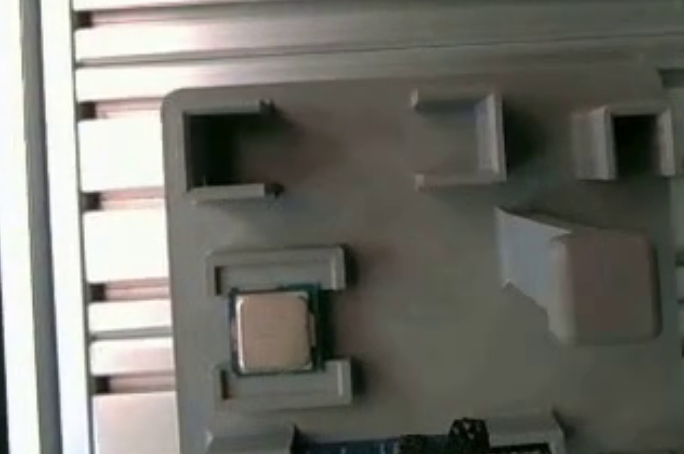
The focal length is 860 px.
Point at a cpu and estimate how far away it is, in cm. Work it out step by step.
Pixel: (273, 334)
Edges: (232, 334), (314, 334)
Apparent span = 314 - 232 = 82 px
True span ≈ 3.4 cm
Depth = focal length × true span / apparent span = 860 × 3.4 / 82 = 35.7 cm
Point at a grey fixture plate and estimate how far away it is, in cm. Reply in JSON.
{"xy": [410, 256], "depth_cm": 37.0}
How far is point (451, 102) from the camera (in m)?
0.351
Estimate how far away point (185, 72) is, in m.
0.379
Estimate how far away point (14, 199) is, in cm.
37.3
